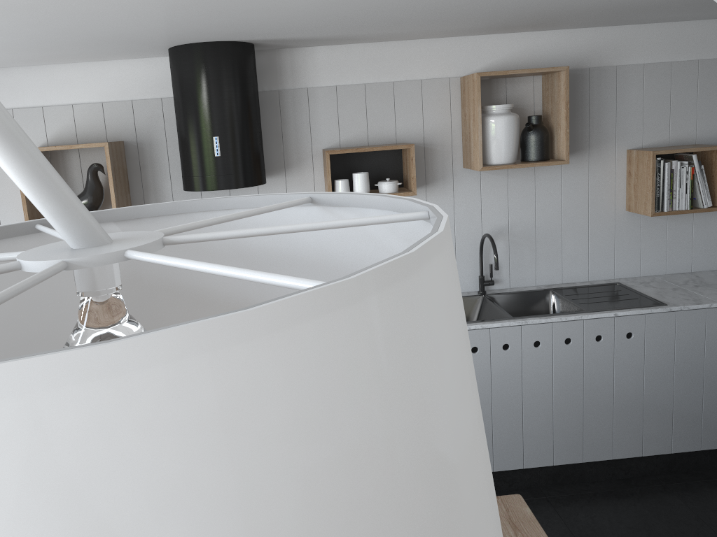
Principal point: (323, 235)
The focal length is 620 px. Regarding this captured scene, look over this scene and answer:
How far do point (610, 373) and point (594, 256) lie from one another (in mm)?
755

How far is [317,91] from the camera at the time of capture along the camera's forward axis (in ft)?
10.7

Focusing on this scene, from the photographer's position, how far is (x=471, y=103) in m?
3.15

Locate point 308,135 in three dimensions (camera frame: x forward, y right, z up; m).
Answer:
(3.31, -0.08, 0.53)

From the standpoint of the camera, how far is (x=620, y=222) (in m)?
3.50

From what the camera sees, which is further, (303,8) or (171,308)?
(303,8)

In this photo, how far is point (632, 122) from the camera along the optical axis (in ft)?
11.2

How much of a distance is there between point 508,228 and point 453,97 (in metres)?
0.79

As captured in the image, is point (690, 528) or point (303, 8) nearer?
point (303, 8)

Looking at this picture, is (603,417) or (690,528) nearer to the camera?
(690,528)

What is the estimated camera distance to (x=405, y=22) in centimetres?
268

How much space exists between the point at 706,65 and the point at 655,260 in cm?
110

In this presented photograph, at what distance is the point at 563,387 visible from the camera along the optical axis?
3.03 meters

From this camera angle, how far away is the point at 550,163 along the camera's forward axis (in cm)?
313

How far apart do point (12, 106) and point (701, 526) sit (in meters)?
3.86

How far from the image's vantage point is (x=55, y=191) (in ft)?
1.05

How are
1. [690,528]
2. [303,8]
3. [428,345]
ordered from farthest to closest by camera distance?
[690,528] → [303,8] → [428,345]

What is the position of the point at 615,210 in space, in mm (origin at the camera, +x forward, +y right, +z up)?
(3486, 1650, 139)

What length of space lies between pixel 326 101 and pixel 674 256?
86.1 inches

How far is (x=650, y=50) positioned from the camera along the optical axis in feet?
11.0

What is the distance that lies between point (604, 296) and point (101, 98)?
283cm

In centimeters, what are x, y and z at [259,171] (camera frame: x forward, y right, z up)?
(302, -31, 31)

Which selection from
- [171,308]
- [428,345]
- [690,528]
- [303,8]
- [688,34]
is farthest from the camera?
[688,34]
